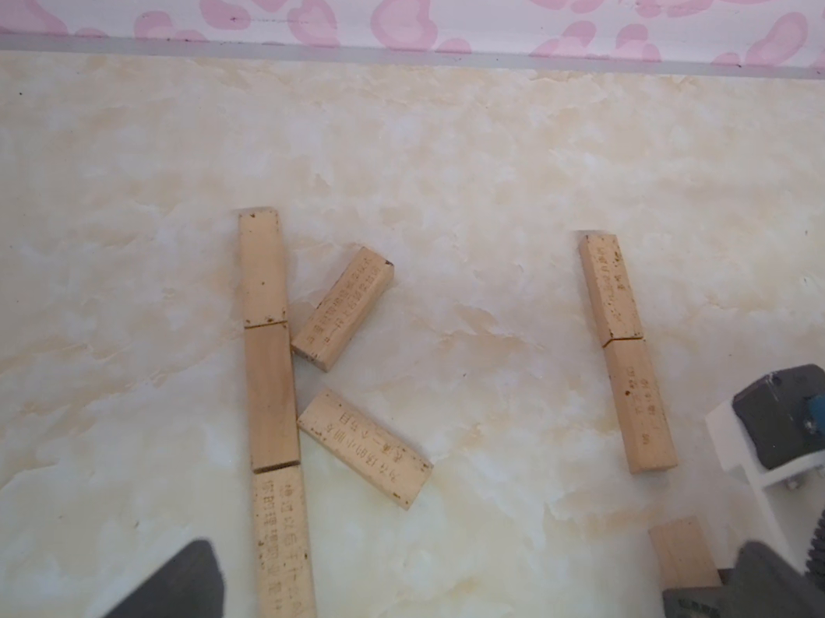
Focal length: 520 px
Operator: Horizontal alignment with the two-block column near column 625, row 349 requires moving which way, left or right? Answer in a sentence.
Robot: With the gripper as reference, the two-block column near column 625, row 349 sits to the right.
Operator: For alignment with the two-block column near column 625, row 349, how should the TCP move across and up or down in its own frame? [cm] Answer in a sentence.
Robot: To line the gripper up with the two-block column near column 625, row 349 in its own frame, it should move 9.6 centimeters to the right and 10.6 centimeters down.
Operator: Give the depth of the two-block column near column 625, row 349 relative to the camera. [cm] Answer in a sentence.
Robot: The picture puts the two-block column near column 625, row 349 at a depth of 33.6 centimeters.
